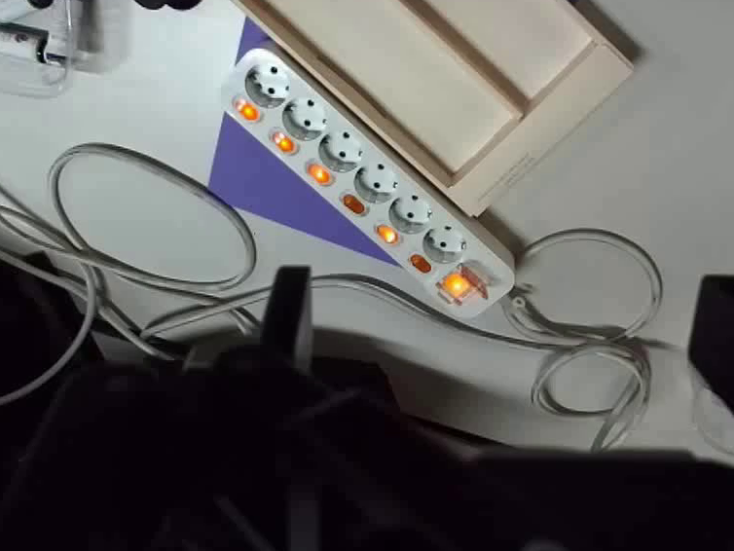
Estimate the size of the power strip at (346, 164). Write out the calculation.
True size ~ 31.3 cm
Edge pixels: (237, 65), (496, 300)
Size in pixels = sqrt((496 - 237)**2 + (300 - 65)**2) = 350 px
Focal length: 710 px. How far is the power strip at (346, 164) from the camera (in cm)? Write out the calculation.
Depth = focal length * true size / size in pixels = 710 * 31.3 / 350 = 63.5 cm
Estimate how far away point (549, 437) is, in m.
0.773
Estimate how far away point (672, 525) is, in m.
0.084
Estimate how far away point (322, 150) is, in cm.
63.4
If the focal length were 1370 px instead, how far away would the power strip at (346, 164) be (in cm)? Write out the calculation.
Depth = focal length * true size / size in pixels = 1370 * 31.3 / 350 = 122.5 cm
